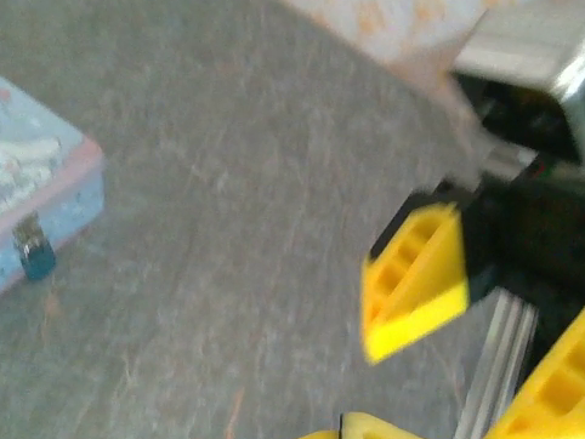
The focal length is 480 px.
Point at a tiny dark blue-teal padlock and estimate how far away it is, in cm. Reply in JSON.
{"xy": [34, 251], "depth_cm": 37.1}
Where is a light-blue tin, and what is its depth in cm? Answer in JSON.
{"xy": [0, 191], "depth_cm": 34.0}
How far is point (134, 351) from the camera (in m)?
0.39
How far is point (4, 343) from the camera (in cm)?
35.7
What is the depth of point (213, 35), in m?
0.63
